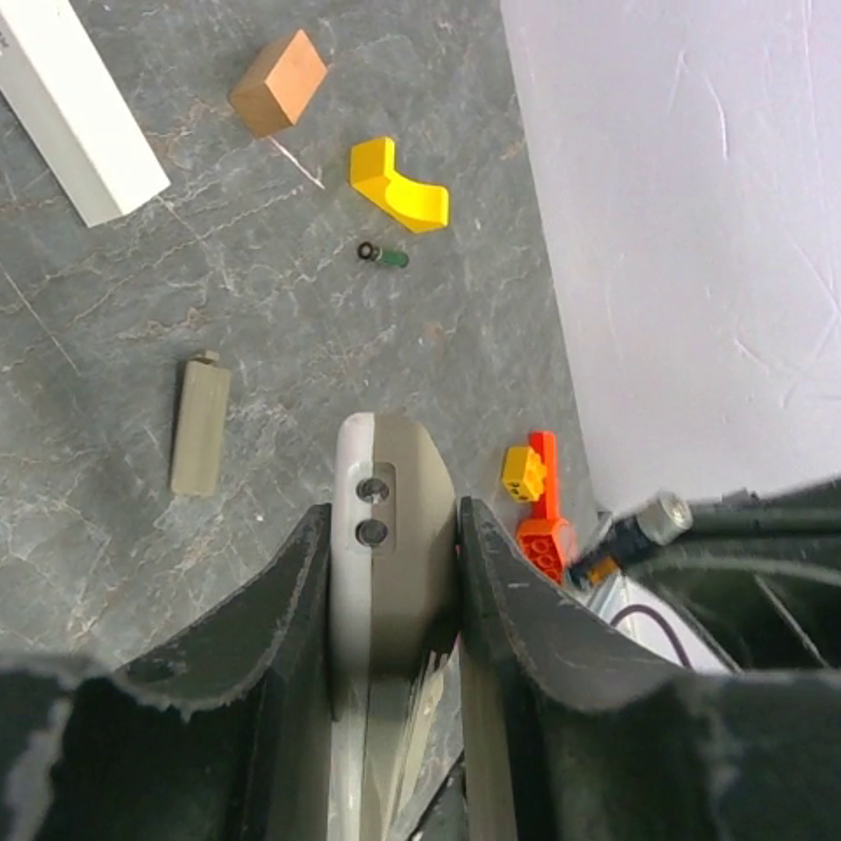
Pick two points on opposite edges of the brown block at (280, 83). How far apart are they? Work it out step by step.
Actual span ≈ 3.0 cm
Edge pixels: (254, 63), (306, 103)
Span in the image = √((306 − 254)² + (103 − 63)²) = 66 px
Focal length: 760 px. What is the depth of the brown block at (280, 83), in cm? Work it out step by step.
Depth = focal length × actual span ÷ span in the image = 760 × 3.0 ÷ 66 = 34.5 cm
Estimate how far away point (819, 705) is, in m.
0.033
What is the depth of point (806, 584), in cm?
19.7
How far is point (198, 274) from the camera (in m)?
0.334
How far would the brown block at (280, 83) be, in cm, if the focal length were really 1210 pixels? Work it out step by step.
Depth = focal length × actual span ÷ span in the image = 1210 × 3.0 ÷ 66 = 55.0 cm
